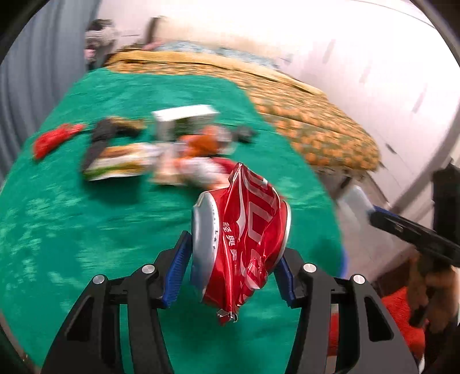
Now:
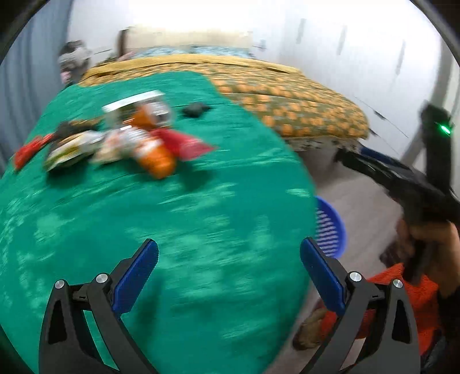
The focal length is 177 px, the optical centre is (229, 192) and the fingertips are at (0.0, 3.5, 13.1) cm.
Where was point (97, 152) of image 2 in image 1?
[156, 172]
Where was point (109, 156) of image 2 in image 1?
[172, 180]
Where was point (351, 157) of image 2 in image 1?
[379, 216]
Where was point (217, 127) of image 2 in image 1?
[267, 159]
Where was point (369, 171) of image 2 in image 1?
[396, 229]
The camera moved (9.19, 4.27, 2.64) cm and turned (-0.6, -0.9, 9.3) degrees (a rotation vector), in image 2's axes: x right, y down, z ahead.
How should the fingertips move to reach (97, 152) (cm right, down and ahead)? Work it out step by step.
Match in image 1: (156, 172)
Lens distortion: too large to triangulate
Depth by eye ~ 19.2 cm
Right of the camera ~ -18.5 cm
Down from the camera ~ -5.7 cm
From the fingertips = (right, down, depth) - fingertips = (-18.5, -5.7, 19.2) - (0.0, 3.5, 13.1) = (-18.5, -9.2, 6.1) cm
Would closing now pinch that exact spot? no
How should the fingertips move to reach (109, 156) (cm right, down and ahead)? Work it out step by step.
Match in image 1: (172, 180)
Lens distortion: too large to triangulate
Depth by eye ~ 19.7 cm
Right of the camera ~ -16.5 cm
Down from the camera ~ -5.0 cm
From the fingertips = (right, down, depth) - fingertips = (-16.5, -5.0, 19.7) - (0.0, 3.5, 13.1) = (-16.5, -8.5, 6.6) cm
Would closing now pinch that exact spot? no
